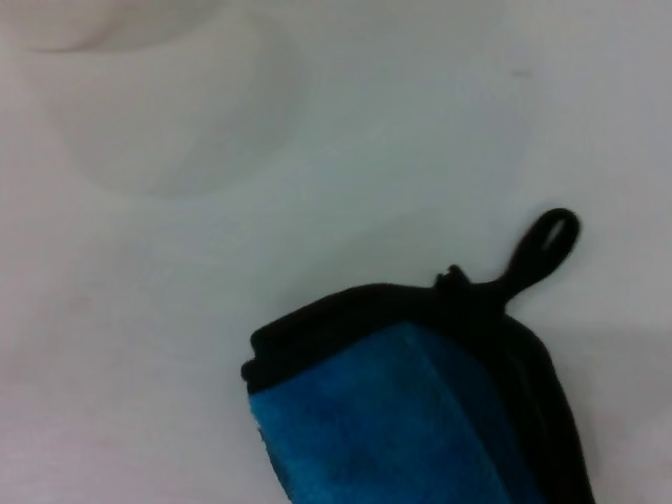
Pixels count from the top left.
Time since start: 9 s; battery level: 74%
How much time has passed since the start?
9 seconds have passed since the start.
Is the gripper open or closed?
Can't tell; no gripper is clearly visible.
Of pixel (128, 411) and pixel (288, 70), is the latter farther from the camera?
Yes
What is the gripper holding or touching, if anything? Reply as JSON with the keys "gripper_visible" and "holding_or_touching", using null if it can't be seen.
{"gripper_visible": false, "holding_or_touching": null}
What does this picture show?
A blue, fuzzy-looking item with black edging and a small black loop lies on a plain whitish surface, with part of a pale object at the top left.
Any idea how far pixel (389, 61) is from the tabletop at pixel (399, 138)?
Approx. 3 cm
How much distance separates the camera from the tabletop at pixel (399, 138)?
Approx. 22 cm
